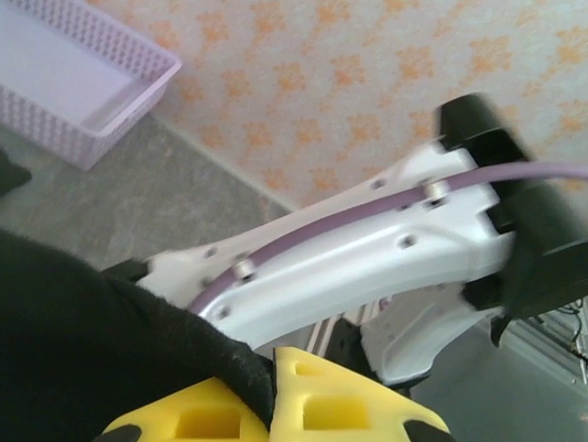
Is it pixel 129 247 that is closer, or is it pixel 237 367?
pixel 237 367

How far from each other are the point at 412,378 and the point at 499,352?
412 mm

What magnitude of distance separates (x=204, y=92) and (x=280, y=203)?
23.4 centimetres

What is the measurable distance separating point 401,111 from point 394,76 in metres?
0.055

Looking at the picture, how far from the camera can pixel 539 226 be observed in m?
0.195

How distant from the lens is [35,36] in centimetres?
67.6

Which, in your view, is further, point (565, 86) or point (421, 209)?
point (565, 86)

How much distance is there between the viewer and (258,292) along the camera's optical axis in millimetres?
213

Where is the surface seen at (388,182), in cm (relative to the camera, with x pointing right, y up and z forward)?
(4.7, 2.0, 22.2)

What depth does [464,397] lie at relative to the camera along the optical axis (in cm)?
67.1

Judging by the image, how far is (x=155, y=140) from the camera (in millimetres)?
679

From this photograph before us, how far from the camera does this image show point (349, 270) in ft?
0.690

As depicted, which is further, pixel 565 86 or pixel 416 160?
pixel 565 86

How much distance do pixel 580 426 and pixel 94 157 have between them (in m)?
0.884

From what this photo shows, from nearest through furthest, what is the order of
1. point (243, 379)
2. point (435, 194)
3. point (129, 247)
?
point (243, 379) < point (435, 194) < point (129, 247)

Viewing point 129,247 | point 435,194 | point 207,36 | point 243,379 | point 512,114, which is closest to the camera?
point 243,379

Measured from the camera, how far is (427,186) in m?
0.213

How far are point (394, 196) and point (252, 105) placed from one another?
553mm

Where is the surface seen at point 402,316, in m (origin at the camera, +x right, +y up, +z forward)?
(0.093, -0.082, 0.380)

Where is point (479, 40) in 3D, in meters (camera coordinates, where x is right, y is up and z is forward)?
(0.240, 0.234, 0.568)

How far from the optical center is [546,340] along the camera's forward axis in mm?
860

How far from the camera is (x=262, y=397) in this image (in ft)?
0.225

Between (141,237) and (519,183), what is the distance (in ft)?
1.541
